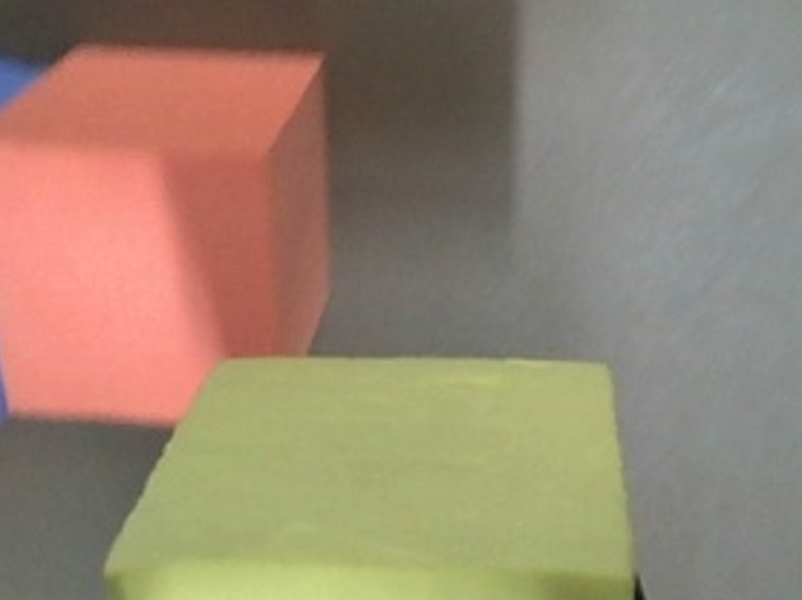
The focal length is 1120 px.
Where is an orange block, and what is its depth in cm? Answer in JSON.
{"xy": [145, 191], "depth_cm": 21.0}
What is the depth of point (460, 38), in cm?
25.4
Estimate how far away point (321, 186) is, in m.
0.266
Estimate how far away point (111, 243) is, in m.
0.215
